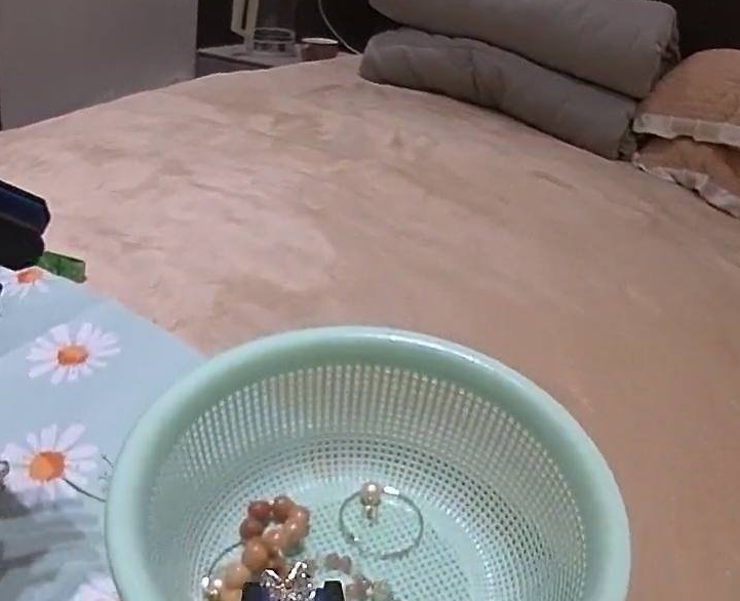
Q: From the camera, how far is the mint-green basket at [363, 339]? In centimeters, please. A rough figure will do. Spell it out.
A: thirty-two centimetres
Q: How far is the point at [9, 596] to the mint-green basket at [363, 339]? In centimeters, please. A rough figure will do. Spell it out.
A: twenty-one centimetres
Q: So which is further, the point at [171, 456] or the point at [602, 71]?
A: the point at [602, 71]
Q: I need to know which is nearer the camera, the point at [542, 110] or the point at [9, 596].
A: the point at [9, 596]
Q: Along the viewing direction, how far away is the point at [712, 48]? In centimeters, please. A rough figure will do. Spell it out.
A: one hundred twenty-nine centimetres
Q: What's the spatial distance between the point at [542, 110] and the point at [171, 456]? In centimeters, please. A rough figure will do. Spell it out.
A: one hundred thirteen centimetres
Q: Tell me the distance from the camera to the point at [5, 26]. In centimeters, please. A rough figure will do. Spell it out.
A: one hundred fifty-seven centimetres
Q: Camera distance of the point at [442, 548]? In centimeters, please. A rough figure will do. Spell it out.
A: thirty centimetres
